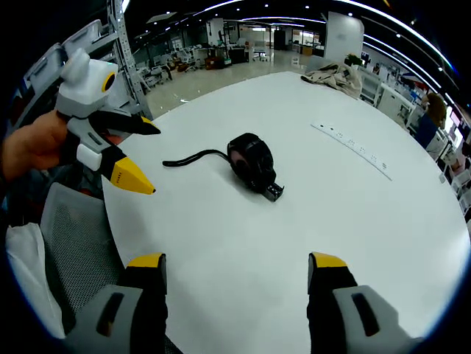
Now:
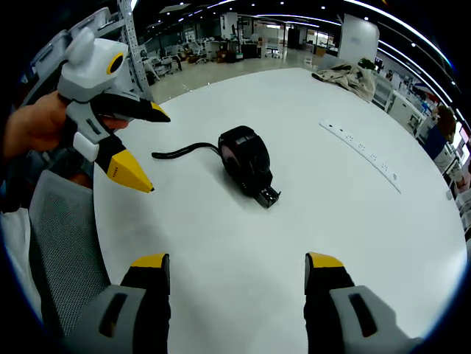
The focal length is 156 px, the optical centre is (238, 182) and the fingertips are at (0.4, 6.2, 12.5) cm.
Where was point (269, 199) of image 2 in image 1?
[275, 193]
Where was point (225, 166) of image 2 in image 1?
[234, 169]
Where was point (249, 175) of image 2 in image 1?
[258, 175]
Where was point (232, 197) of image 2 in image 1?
[241, 195]
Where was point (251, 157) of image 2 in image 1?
[258, 159]
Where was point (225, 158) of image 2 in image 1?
[234, 161]
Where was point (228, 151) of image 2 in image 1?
[238, 155]
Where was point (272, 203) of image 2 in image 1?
[278, 196]
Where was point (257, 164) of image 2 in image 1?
[264, 164]
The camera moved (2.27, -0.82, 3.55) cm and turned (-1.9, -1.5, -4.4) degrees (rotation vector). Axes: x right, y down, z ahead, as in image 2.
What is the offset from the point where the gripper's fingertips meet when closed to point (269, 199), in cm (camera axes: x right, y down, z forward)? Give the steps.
In image 1: (275, 193)
Lens distortion: small
With the camera's turn undone = (275, 193) rotated by (1.9, 1.5, 4.4) degrees = (278, 191)
Parallax in x = 278 - 269 = 9 px, too small to triangulate
Depth ≈ 21.7 cm
Right of the camera = (x - centre x) * depth / focal length = (269 - 238) * 21.7 / 156 = 4.3 cm
Down from the camera = (y - centre y) * depth / focal length = (199 - 182) * 21.7 / 156 = 2.4 cm
Offset = (right, down, depth) - fingertips = (4.3, 2.4, 21.7) - (0.4, 6.2, 12.5) = (3.9, -3.8, 9.2) cm
Is that point where the fingertips would close? no
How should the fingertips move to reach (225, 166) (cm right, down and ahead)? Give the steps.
In image 1: (234, 169)
Lens distortion: small
With the camera's turn undone = (234, 169) rotated by (1.9, 1.5, 4.4) degrees = (239, 164)
Parallax in x = 239 - 225 = 14 px
Pixels from centre = 239 - 238 = 1 px
Depth = (focal length * move right - pixels from centre * move ahead) / parallax = (156 * 2.27 - 1 * 3.55) / 14 = (354.12 - 3.55) / 14 = 350.57 / 14 = 25.0 cm
Right of the camera = (x - centre x) * depth / focal length = (225 - 238) * 25.0 / 156 = -2.1 cm
Down from the camera = (y - centre y) * depth / focal length = (166 - 182) * 25.0 / 156 = -2.6 cm
Offset = (right, down, depth) - fingertips = (-2.1, -2.6, 25.0) - (0.4, 6.2, 12.5) = (-2.5, -8.8, 12.5) cm
Is that point where the fingertips would close? no
